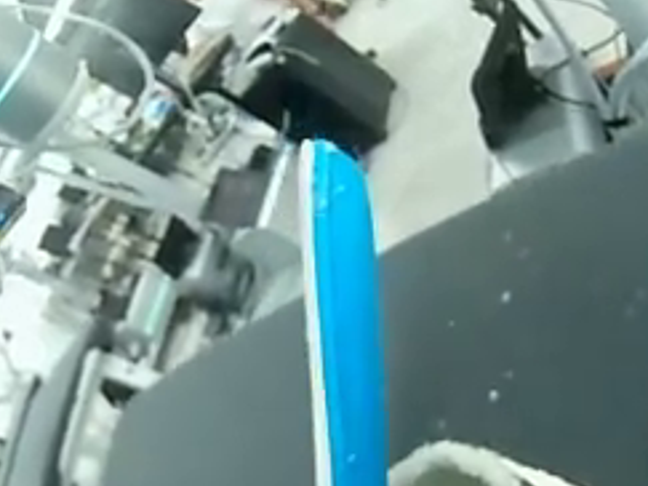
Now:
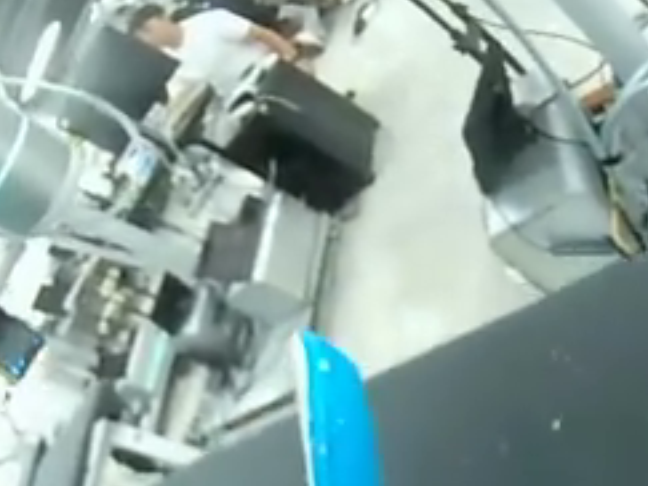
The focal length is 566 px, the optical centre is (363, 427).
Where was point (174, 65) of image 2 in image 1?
[196, 13]
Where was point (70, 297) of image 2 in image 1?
[76, 239]
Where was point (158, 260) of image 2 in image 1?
[166, 203]
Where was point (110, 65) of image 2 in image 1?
[133, 9]
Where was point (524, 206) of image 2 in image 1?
[528, 163]
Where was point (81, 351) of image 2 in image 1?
[84, 294]
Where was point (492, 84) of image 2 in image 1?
[505, 42]
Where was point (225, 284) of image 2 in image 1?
[230, 229]
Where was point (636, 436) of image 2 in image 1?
[585, 304]
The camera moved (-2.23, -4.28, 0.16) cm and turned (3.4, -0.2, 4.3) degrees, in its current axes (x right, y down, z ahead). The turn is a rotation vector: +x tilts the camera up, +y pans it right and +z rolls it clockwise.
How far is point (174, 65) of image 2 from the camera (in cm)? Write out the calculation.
Match in image 1: (196, 13)
Lens distortion: too large to triangulate
Estimated depth ≈ 162.9 cm
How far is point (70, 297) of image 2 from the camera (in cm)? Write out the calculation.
Match in image 1: (76, 239)
Lens distortion: too large to triangulate
Estimated depth ≈ 299.3 cm
